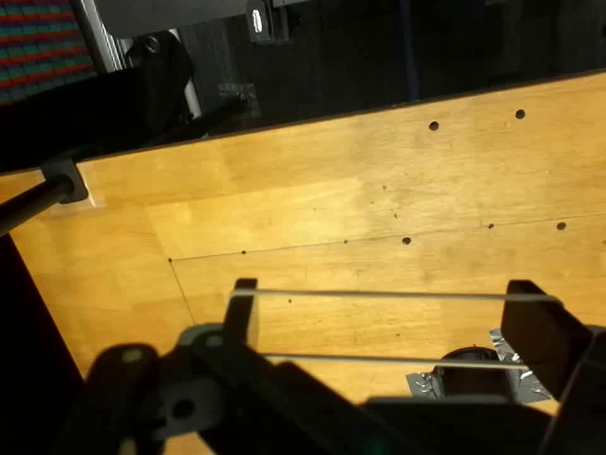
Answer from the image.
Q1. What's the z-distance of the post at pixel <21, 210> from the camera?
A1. That's 50.5 cm.

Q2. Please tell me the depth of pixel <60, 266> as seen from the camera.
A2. It's roughly 64.0 cm from the lens.

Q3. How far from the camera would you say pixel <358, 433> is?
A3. Roughly 7.5 cm.

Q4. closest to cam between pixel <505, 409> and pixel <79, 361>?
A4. That would be pixel <505, 409>.

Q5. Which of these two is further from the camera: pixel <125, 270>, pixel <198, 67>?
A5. Pixel <198, 67>, it's more distant.

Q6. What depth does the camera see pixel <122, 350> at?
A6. Around 10.5 cm.

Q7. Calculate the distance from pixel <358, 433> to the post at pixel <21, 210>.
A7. Around 53.7 cm.

